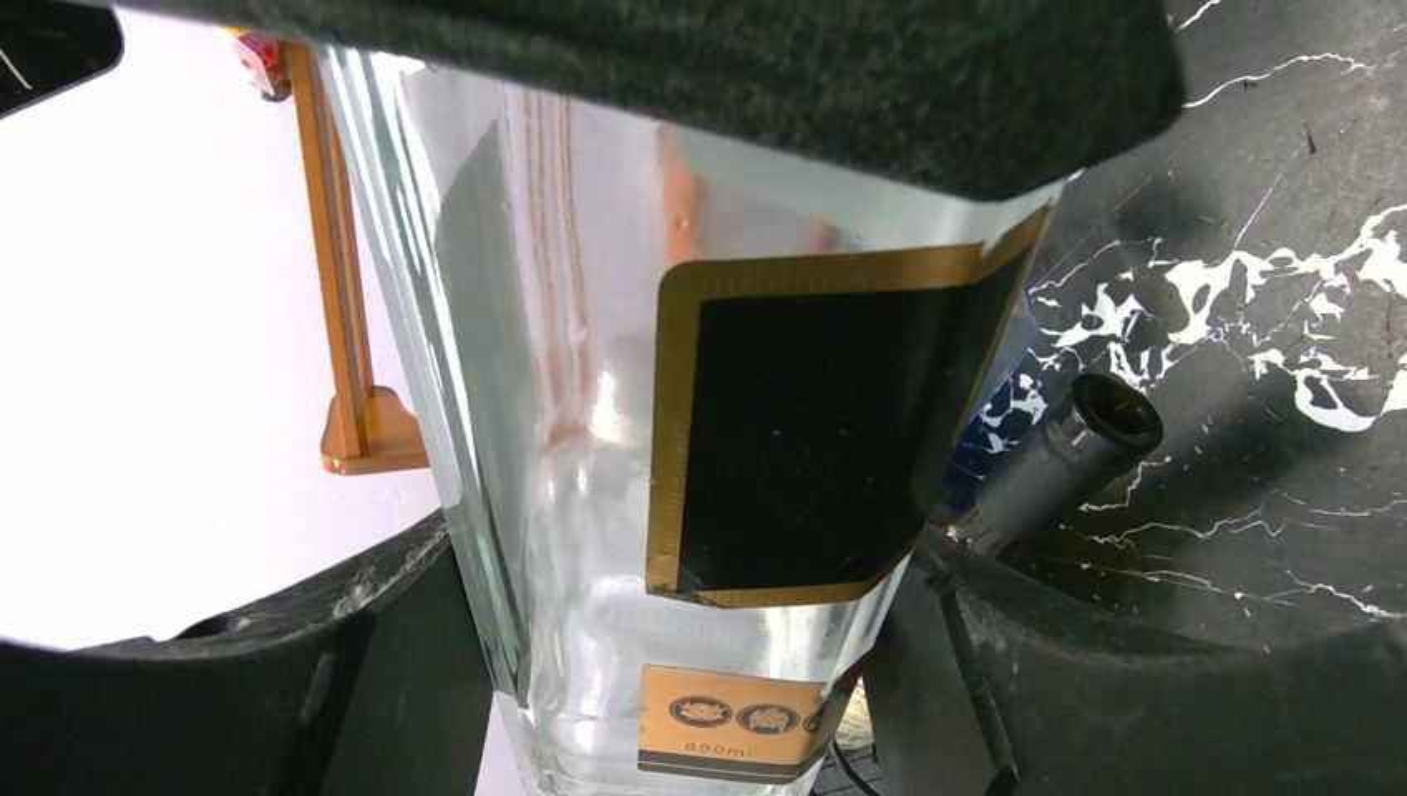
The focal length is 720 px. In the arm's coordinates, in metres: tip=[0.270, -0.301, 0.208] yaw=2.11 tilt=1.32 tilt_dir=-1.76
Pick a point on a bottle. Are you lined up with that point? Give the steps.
Bottle: at (701, 310)
Spot straight below the gripper: (1289, 429)
Offset right in the picture: about 0.075 m (measured in the arm's xy plane; from this camera angle, the point appears left of the landing spot)
Offset up in the picture: about 0.040 m
Picture right, in the arm's axes = (cos(yaw), sin(yaw)) = (cos(2.11), sin(2.11)) = (-0.513, 0.858)
Picture up, in the arm's axes = (-sin(yaw), cos(yaw)) = (-0.858, -0.513)
Move = offset right * picture right + offset up * picture up = 0.075 * (-0.513, 0.858) + 0.040 * (-0.858, -0.513) = (-0.073, 0.044) m
New position = tip + move = (0.270, -0.301) + (-0.073, 0.044) = (0.197, -0.257) m
Length of the move = sqrt((-0.073)^2 + 0.044^2) = 0.085 m
Lined up (within 0.02 m)? 0.085 >= 0.02, so no
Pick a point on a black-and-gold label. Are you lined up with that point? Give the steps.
Black-and-gold label: at (823, 352)
Spot straight below the gripper: (1289, 429)
Offset right in the picture: about 0.079 m (measured in the arm's xy plane; from this camera angle, the point appears left of the landing spot)
Offset up in the picture: about 0.036 m
Picture right, in the arm's axes = (cos(yaw), sin(yaw)) = (cos(2.11), sin(2.11)) = (-0.513, 0.858)
Picture up, in the arm's axes = (-sin(yaw), cos(yaw)) = (-0.858, -0.513)
Move = offset right * picture right + offset up * picture up = 0.079 * (-0.513, 0.858) + 0.036 * (-0.858, -0.513) = (-0.071, 0.049) m
New position = tip + move = (0.270, -0.301) + (-0.071, 0.049) = (0.199, -0.252) m
Length of the move = sqrt((-0.071)^2 + 0.049^2) = 0.086 m
Lined up (within 0.02 m)? 0.086 >= 0.02, so no
